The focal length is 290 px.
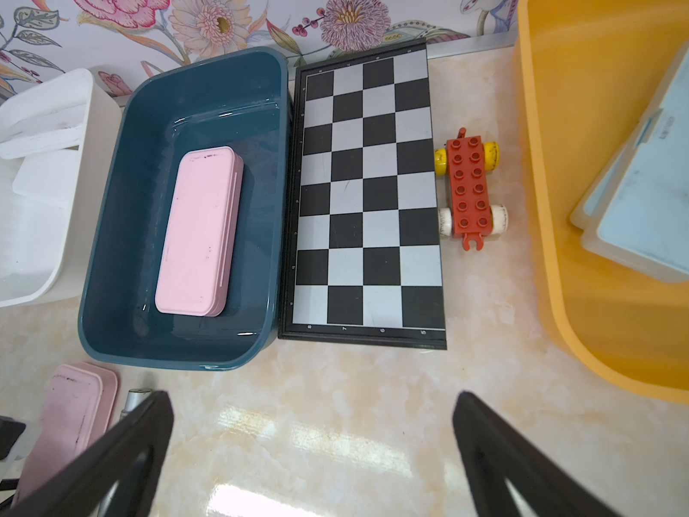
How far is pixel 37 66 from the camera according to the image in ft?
1.460

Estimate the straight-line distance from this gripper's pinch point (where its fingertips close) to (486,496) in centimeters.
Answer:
5.2

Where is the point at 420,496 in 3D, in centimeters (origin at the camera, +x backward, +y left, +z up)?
(-27.4, -6.6, -19.8)

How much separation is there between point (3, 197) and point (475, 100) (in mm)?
744

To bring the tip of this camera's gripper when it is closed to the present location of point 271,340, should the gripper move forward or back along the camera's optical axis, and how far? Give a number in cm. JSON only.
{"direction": "forward", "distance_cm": 18.5}

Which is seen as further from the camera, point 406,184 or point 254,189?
point 254,189

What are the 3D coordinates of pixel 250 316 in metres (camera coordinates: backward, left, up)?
(-0.336, 0.113, -0.064)

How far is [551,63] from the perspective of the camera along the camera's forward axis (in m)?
0.327

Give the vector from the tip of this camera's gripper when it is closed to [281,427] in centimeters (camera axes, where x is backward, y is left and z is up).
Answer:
(-21.1, 5.8, -12.0)

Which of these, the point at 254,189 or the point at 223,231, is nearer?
the point at 223,231

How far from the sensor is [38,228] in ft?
1.453

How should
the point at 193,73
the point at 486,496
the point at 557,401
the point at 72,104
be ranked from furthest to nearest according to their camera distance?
the point at 72,104, the point at 193,73, the point at 557,401, the point at 486,496

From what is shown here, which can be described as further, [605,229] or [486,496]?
[605,229]

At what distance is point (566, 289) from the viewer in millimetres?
285

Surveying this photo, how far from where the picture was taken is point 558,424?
268 mm

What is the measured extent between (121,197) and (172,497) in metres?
0.341

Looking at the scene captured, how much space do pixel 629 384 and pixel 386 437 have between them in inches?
7.20

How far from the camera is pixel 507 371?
28.2 centimetres

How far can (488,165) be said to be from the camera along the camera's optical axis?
1.002 ft

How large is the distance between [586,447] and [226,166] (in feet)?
1.417

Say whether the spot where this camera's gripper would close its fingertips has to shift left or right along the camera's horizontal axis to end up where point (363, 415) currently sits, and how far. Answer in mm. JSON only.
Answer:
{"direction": "right", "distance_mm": 27}

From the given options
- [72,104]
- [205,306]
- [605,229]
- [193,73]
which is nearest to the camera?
[605,229]

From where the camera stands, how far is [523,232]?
0.301 meters

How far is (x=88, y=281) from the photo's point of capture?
307 mm

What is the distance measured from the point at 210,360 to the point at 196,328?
0.091m

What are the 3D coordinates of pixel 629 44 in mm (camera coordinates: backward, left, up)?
(-316, -284, 200)

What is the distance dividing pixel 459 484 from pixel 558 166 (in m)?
0.292
